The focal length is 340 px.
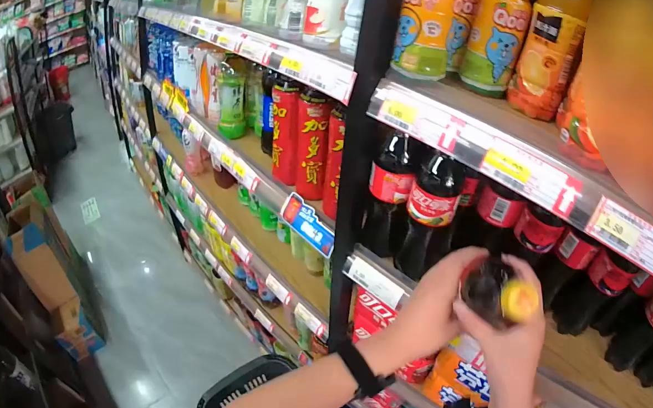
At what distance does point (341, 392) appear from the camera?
0.30 meters

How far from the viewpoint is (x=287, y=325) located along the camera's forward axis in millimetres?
1044

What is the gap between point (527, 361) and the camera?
0.25m

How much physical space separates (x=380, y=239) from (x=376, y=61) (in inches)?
10.16

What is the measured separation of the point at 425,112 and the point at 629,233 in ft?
0.76

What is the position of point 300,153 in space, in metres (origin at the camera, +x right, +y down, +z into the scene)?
(-0.045, -0.085, 0.582)

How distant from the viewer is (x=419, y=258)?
1.512ft

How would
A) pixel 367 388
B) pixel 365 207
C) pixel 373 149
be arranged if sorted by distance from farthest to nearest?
pixel 365 207 > pixel 373 149 > pixel 367 388

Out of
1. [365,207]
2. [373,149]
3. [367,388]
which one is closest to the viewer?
[367,388]

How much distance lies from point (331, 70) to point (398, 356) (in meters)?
0.34

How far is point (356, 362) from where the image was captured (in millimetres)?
309

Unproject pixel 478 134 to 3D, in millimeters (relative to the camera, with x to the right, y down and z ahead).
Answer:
(142, -67, 298)

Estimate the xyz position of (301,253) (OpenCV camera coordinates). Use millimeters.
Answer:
(-66, 126, 875)

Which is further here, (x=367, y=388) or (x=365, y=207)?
(x=365, y=207)

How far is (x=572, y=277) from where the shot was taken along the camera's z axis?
369 millimetres

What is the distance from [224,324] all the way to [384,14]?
5.330 feet

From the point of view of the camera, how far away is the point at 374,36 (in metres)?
0.33

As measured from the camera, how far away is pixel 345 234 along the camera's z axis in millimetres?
511

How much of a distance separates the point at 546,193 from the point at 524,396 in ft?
0.64

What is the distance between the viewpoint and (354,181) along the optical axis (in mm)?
444

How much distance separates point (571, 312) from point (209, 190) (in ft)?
3.67

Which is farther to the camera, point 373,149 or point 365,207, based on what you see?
point 365,207
